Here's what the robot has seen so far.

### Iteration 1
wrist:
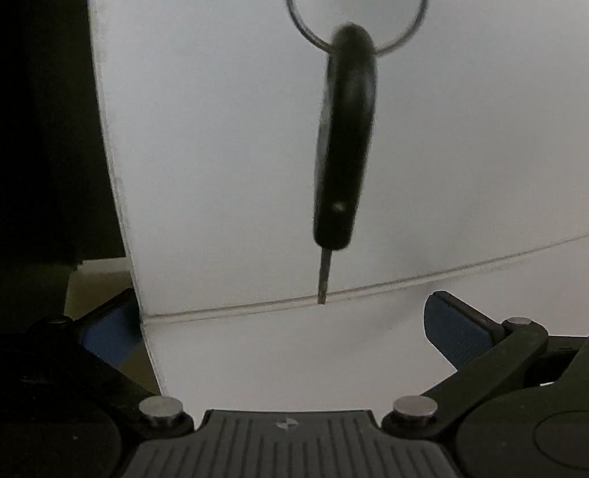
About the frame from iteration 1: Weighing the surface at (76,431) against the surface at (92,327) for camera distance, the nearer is the surface at (76,431).

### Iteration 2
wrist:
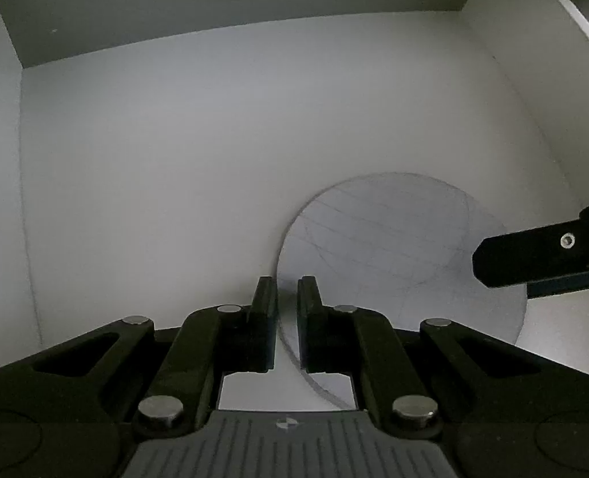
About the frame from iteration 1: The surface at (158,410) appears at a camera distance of 6 centimeters.
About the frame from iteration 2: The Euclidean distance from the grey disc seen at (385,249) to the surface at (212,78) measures 12 centimeters.
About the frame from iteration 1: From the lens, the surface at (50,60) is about 49 centimeters away.
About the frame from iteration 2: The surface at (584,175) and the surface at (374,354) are 21 centimeters apart.
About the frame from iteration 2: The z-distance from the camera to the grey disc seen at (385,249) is 18 centimeters.
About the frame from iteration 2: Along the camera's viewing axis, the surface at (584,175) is 21 centimeters out.
